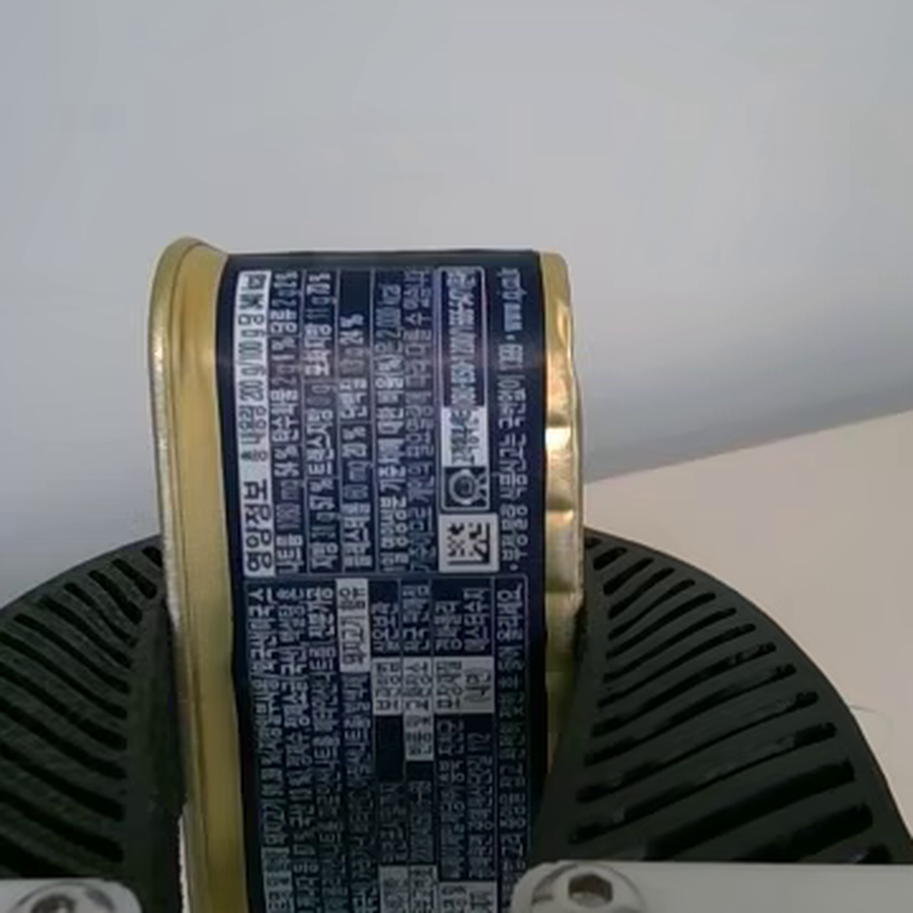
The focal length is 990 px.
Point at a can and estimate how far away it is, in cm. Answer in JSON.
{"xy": [369, 417], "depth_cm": 10.9}
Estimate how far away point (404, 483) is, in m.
0.110
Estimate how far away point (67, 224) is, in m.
0.440
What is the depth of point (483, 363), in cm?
10.9
